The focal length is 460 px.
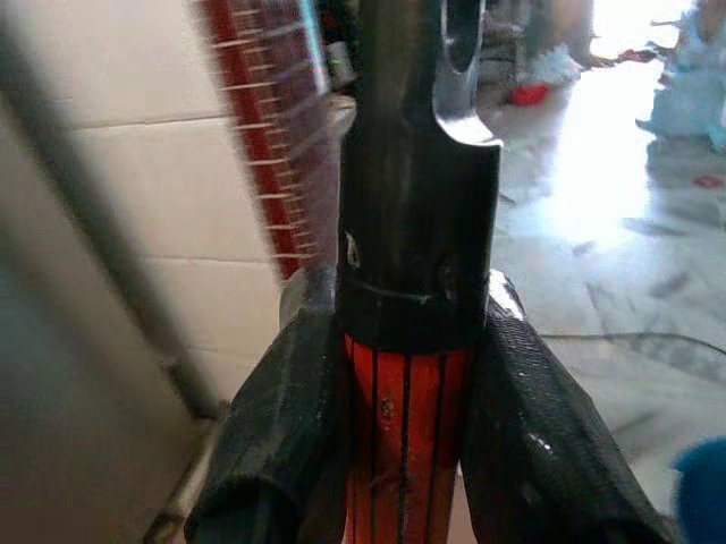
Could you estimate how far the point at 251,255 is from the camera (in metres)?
0.724

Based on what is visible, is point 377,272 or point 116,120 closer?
point 377,272

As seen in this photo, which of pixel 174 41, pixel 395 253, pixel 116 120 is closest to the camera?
pixel 395 253

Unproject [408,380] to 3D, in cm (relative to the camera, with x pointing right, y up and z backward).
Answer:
(0.7, -1.6, -6.8)

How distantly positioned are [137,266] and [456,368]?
85.8 centimetres

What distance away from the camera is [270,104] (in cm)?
55.7

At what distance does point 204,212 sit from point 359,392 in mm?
687

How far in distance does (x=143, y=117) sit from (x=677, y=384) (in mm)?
1108

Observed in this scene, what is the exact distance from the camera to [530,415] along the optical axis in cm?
5.8

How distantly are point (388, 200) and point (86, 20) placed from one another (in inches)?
27.36

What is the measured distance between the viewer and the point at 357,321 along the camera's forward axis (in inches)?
2.66

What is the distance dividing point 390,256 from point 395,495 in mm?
44

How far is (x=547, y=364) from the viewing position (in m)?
0.063

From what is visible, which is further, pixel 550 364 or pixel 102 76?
pixel 102 76

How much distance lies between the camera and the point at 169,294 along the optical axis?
0.863 m

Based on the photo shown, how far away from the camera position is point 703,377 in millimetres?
962

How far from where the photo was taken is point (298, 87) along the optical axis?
0.611 metres

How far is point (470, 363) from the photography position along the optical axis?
0.070m

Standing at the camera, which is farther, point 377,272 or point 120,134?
point 120,134

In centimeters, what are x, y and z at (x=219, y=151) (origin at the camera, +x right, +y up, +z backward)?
(-19.5, 16.1, -62.5)

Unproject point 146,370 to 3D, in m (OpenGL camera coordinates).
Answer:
(-0.386, -0.178, -0.823)

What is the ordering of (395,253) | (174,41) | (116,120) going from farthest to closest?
(116,120)
(174,41)
(395,253)
